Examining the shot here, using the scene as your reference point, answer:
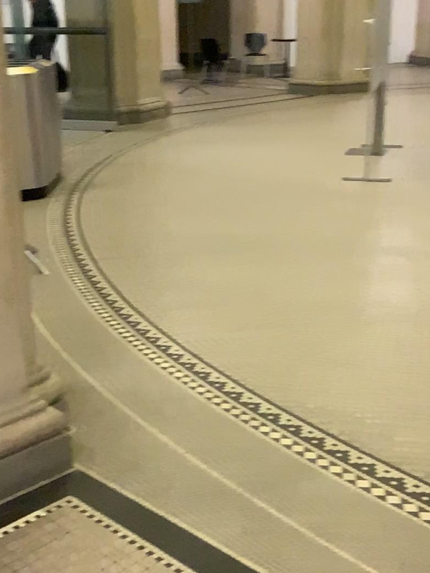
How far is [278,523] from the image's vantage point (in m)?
2.66

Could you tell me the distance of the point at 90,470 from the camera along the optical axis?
2980 millimetres

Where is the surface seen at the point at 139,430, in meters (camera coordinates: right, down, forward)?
(-0.29, 0.54, 3.27)

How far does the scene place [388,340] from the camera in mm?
4068

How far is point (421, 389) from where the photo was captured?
3.56 meters

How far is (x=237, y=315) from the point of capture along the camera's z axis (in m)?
4.42

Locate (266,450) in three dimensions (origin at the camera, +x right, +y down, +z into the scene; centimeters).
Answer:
(18, 59, 311)

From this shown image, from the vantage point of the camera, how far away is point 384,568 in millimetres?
2436

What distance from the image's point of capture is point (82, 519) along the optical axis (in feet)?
8.84

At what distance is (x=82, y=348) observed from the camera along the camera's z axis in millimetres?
4052

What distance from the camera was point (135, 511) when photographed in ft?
8.95

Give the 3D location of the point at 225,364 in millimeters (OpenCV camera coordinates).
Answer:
(46, 348, 3837)
